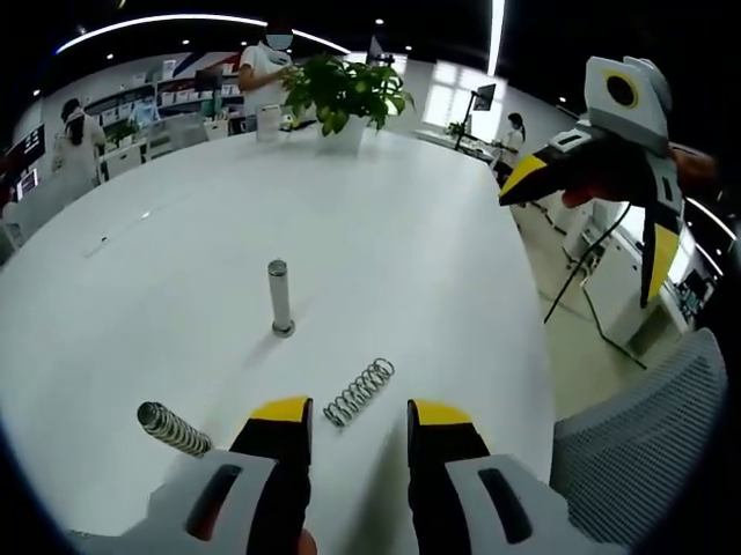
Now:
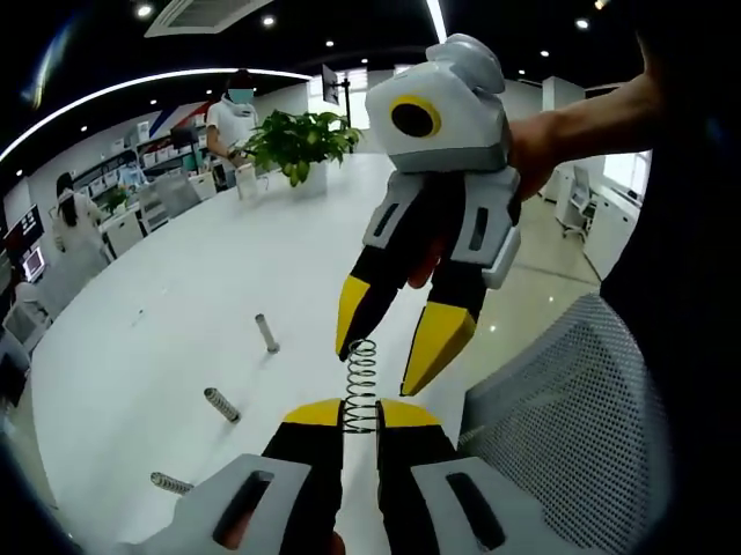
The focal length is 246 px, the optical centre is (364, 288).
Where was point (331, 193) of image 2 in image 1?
[362, 156]
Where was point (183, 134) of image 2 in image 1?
[208, 78]
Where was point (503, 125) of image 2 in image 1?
moved
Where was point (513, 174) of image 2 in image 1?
moved
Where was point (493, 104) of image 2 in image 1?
moved
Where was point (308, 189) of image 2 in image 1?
[340, 143]
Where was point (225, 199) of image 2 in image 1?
[241, 139]
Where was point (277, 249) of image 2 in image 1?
[298, 192]
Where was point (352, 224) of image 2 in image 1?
[393, 189]
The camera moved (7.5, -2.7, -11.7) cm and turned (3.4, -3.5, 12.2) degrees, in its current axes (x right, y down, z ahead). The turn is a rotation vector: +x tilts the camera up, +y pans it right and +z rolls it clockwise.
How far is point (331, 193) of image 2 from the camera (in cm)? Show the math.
Same point in image 1: (362, 156)
Lens distortion: too large to triangulate
Estimated depth ≈ 82.7 cm
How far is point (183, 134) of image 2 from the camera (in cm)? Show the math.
Same point in image 1: (208, 78)
Lens distortion: too large to triangulate
Estimated depth ≈ 243.5 cm
